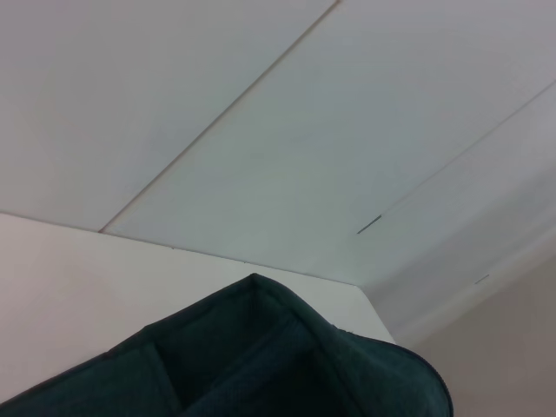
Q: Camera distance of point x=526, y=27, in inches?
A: roughly 19.9 in
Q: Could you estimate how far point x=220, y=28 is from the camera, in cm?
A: roughly 35.5 cm
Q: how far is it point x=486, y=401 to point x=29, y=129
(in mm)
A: roughly 1574 mm
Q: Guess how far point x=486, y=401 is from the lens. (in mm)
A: roughly 1571 mm
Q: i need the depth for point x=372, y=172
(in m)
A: roughly 0.615 m
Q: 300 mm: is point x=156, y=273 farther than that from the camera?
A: yes
